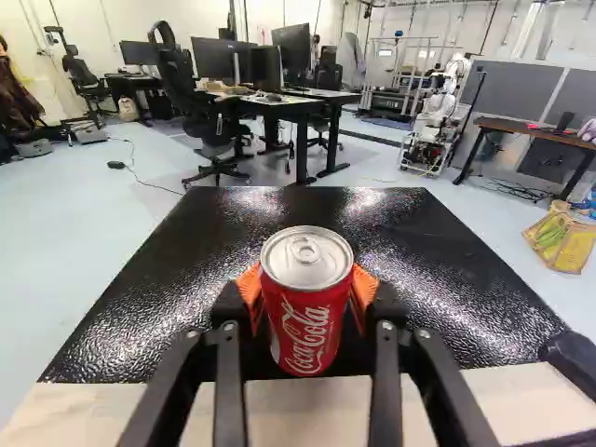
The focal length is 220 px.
Give the depth of the surface at column 153, row 160 relative to the camera.
=> 266 centimetres
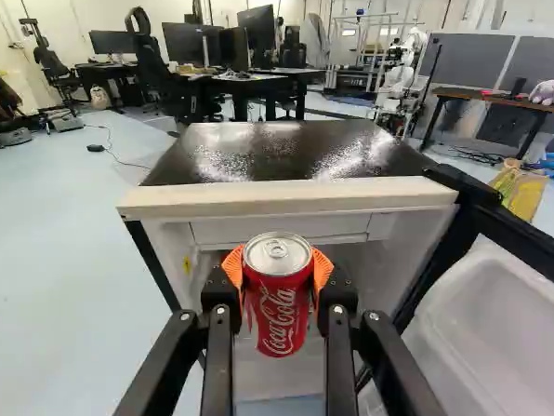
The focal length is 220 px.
Give the depth of the red soda can at column 280, row 315 relative to the camera.
=> 18 centimetres
